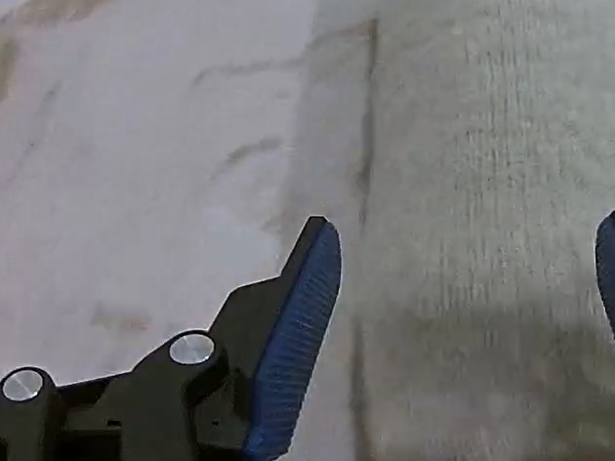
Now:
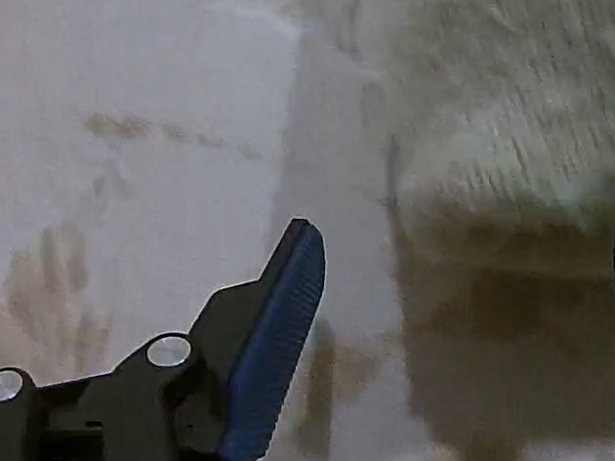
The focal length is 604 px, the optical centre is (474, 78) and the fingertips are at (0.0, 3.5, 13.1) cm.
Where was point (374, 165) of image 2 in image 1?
[340, 378]
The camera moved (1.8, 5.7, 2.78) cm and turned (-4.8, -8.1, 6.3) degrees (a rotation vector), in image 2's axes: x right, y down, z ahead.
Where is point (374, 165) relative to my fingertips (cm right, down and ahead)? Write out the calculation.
Same point in image 1: (340, 378)
Lens distortion: too large to triangulate
Estimated depth ≈ 14.9 cm
Right of the camera = (x - centre x) × depth / focal length = (374 - 474) × 14.9 / 604 = -2.5 cm
Down from the camera = (y - centre y) × depth / focal length = (165 - 78) × 14.9 / 604 = 2.1 cm
From the fingertips = (right, down, depth) - fingertips = (-2.5, 2.1, 14.9) - (0.0, 3.5, 13.1) = (-2.5, -1.4, 1.8) cm
Between the fingers? no
